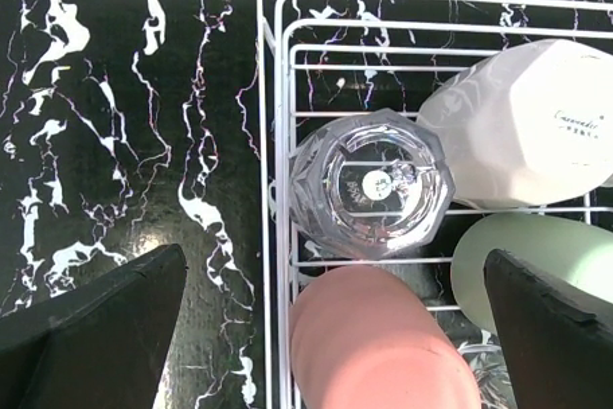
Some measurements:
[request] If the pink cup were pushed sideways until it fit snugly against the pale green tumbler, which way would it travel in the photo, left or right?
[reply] right
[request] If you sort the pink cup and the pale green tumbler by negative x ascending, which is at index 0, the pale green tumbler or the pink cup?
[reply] the pale green tumbler
